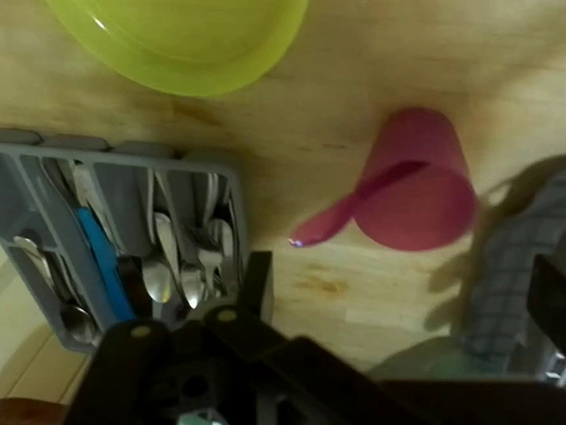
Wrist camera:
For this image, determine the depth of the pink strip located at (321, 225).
0.272 m.
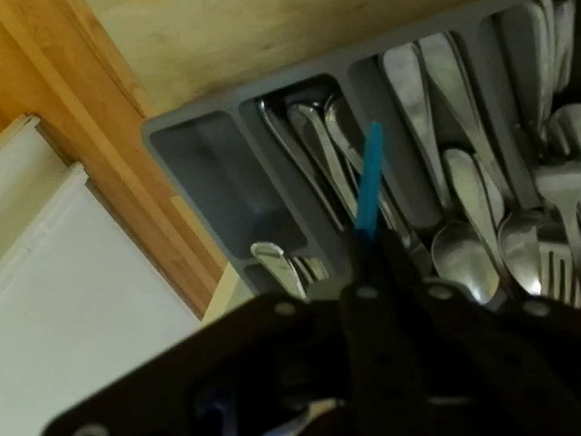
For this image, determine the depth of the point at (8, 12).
1.451 m.
